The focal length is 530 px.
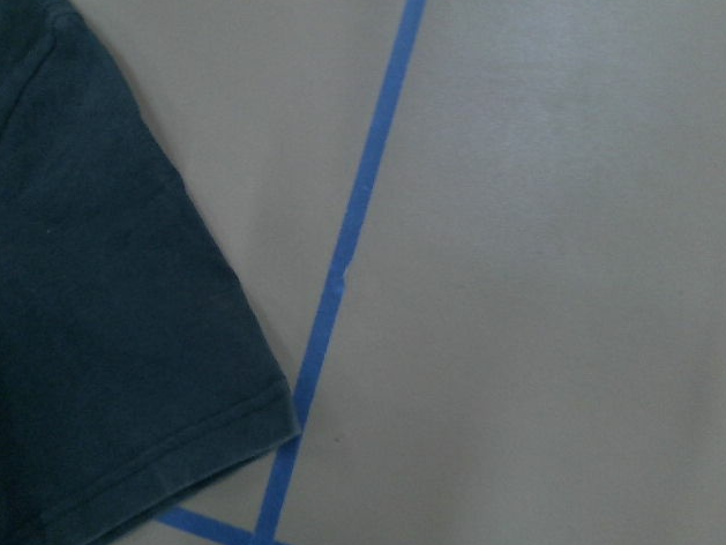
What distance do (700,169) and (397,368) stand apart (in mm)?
169

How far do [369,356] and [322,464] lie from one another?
2.16 inches

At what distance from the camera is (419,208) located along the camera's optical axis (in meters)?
0.259

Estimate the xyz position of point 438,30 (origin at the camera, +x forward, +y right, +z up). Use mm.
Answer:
(267, 38, 122)

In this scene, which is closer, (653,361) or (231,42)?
(653,361)

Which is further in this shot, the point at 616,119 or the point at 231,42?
the point at 231,42

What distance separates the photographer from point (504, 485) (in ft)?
0.790

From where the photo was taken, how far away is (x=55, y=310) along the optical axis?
0.875 feet

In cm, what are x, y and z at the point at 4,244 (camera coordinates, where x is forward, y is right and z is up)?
(26.9, -18.2, 1.4)

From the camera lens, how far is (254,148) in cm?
27.0

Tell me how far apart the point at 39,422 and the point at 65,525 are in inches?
2.00

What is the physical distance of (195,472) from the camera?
251 mm

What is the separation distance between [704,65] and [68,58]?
31.8 cm

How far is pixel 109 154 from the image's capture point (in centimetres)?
27.3

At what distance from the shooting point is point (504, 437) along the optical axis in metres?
0.243

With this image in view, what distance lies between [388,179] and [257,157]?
0.067m

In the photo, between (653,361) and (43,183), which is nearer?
(653,361)

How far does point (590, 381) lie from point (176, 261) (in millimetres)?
205

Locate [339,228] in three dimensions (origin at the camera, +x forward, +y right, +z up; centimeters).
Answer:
(26.1, -1.1, 2.2)

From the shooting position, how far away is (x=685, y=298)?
241mm

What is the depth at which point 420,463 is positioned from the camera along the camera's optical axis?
9.65 inches
